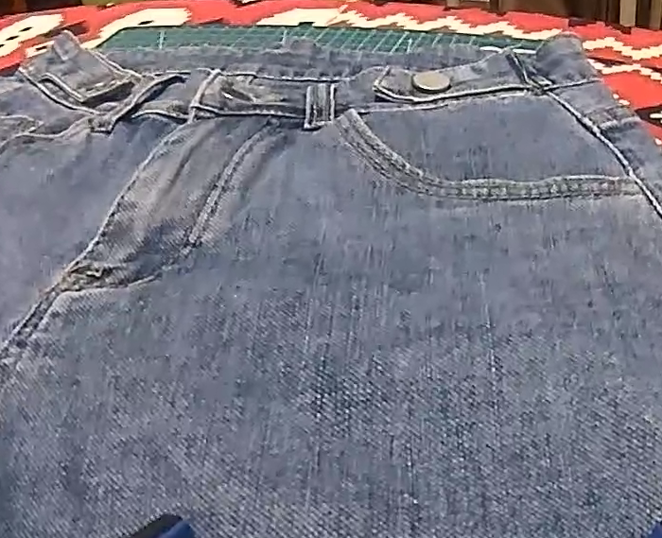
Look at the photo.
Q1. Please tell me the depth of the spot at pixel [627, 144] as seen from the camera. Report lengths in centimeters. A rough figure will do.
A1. I'd say 27 centimeters.

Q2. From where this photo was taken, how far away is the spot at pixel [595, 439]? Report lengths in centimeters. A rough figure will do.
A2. About 16 centimeters.

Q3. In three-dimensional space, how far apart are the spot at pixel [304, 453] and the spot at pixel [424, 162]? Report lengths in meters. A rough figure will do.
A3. Estimated: 0.13 meters.

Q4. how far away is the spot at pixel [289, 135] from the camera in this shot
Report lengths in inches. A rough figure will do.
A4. Maybe 11 inches.

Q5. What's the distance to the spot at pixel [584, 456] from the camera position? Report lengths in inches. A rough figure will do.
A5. Maybe 6 inches.

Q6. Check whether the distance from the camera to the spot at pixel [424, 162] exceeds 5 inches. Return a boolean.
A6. True

